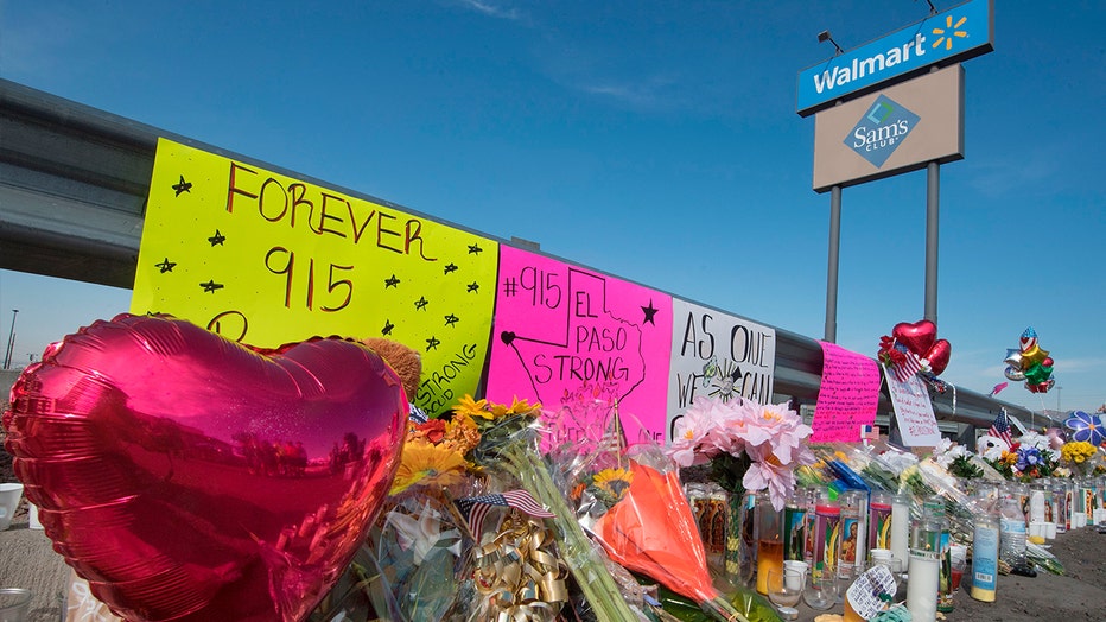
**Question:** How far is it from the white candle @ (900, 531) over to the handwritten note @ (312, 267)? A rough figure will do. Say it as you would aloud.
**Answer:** Six feet.

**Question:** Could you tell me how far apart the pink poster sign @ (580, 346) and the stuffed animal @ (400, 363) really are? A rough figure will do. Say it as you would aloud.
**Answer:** Two feet.

